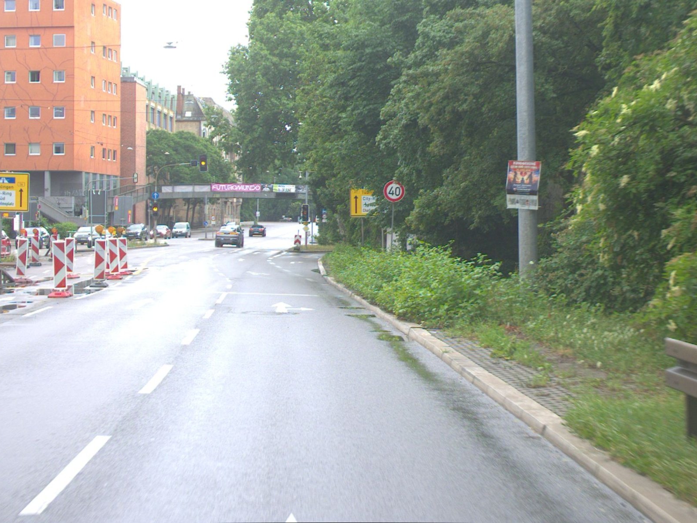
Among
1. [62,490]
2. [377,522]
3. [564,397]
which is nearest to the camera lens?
[377,522]

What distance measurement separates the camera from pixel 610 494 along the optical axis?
8856mm

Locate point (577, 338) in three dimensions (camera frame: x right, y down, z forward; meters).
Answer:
(2.88, 0.96, 18.78)

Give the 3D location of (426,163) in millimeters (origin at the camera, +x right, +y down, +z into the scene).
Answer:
(2004, -2506, 38470)

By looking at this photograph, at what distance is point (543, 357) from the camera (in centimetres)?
1682

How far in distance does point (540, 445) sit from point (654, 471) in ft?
7.18

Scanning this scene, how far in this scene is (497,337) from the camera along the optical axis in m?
19.3

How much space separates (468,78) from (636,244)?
992cm

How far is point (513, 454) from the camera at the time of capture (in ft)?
34.3

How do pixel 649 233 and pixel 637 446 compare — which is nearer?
pixel 637 446

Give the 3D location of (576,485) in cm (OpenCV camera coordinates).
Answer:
(141, 137, 925)

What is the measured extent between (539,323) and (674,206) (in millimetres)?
3598

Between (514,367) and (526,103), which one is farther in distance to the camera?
(526,103)

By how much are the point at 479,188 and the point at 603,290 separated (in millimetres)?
7676

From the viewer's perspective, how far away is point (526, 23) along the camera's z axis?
2948 cm

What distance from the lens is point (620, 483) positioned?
891 cm

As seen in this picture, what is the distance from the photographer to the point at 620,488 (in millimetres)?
8909

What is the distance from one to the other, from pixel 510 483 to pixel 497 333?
1102cm

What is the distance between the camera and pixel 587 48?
103ft

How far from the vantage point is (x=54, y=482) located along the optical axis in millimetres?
9075

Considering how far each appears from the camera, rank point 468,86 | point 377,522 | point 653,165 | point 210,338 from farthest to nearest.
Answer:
point 468,86 → point 210,338 → point 653,165 → point 377,522

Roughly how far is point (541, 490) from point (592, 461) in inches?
39.3

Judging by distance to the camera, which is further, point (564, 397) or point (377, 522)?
point (564, 397)
